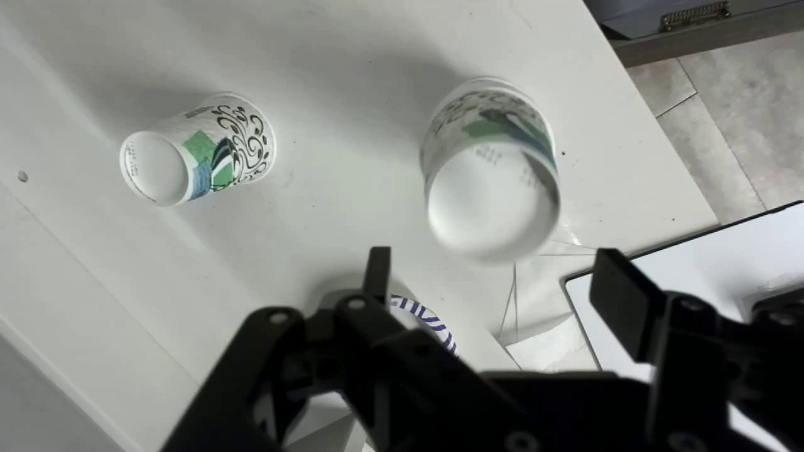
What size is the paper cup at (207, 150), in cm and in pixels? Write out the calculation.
Physical size: about 12.9 cm
Edge pixels: (130, 187), (268, 122)
Size in pixels = sqrt((268 - 130)^2 + (187 - 122)^2) = 153 px
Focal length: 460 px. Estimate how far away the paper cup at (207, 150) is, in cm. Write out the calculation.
Distance = focal length * physical size / size in pixels = 460 * 12.9 / 153 = 38.8 cm
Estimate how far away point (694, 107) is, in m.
1.128
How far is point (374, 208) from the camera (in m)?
0.448
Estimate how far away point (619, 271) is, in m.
0.147
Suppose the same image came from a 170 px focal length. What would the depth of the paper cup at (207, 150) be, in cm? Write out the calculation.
Distance = focal length * physical size / size in pixels = 170 * 12.9 / 153 = 14.3 cm
